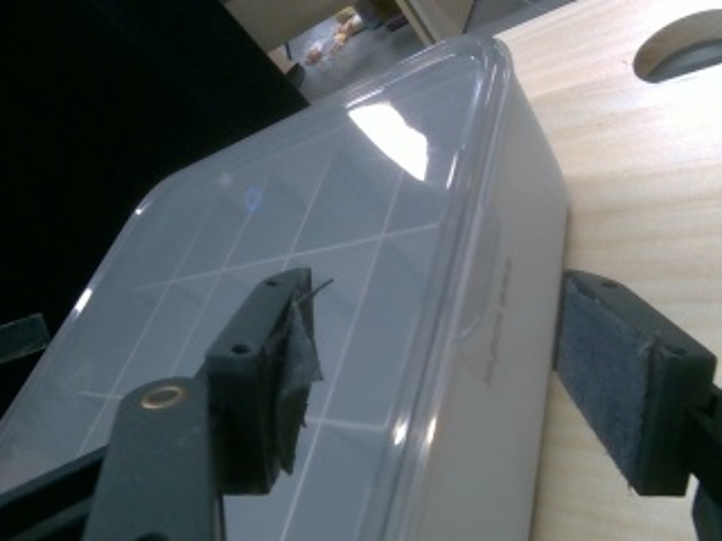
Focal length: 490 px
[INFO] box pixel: x=285, y=226
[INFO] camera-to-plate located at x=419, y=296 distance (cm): Not found.
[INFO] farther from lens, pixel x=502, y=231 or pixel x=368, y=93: pixel x=368, y=93
